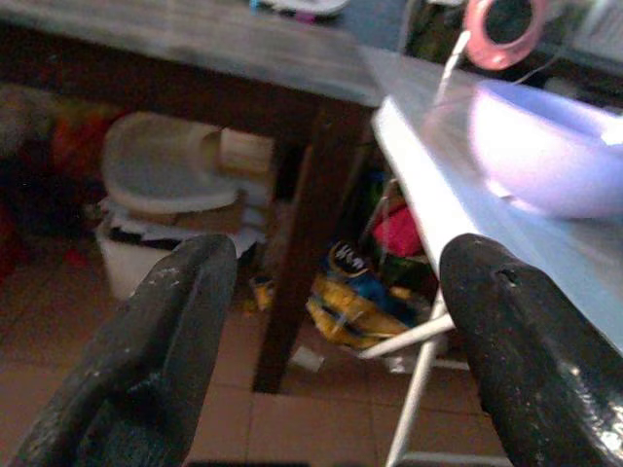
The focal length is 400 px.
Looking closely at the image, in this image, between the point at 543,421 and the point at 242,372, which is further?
the point at 242,372

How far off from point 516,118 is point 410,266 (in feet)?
2.48

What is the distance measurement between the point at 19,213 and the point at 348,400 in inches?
36.66

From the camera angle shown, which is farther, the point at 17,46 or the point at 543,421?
the point at 17,46

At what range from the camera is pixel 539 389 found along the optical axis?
2.41 inches

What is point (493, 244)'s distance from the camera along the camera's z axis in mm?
93

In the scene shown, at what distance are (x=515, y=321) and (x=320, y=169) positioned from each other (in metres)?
0.46

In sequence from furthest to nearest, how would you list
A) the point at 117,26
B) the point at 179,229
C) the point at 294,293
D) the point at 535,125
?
the point at 179,229 > the point at 294,293 > the point at 117,26 > the point at 535,125

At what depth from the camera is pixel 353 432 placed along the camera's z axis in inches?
32.77

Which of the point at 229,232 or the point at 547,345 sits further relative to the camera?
the point at 229,232

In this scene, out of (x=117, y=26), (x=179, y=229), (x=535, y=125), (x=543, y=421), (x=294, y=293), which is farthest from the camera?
(x=179, y=229)

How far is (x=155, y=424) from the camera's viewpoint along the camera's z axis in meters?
0.06

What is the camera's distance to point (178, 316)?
65mm

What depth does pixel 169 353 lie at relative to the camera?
0.200ft

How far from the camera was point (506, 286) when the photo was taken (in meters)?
0.07

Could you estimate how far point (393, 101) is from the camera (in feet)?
1.40

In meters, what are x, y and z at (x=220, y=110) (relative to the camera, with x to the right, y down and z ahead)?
(-0.111, -0.146, 0.471)

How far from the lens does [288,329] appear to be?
0.73m

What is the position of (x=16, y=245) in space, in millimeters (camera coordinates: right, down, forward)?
(-650, 27, 861)

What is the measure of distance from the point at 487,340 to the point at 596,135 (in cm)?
31.1

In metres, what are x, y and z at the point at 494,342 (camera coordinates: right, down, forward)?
(0.034, 0.021, 0.074)

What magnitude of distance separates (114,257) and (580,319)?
2.974ft

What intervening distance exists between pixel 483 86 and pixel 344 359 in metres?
0.80
